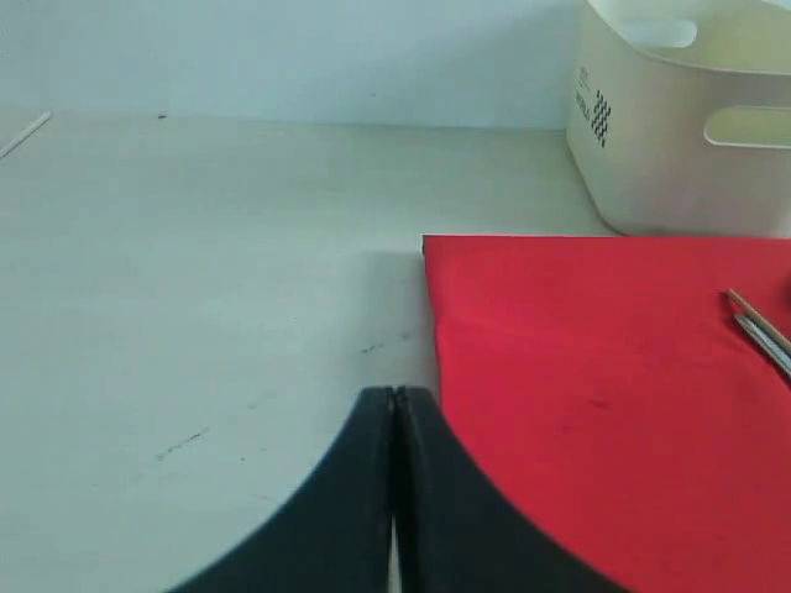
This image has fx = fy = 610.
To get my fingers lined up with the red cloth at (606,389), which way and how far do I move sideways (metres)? right: 0.118 m
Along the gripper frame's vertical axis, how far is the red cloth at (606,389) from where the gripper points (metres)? down: 0.112 m
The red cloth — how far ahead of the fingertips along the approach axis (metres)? approximately 0.197 m
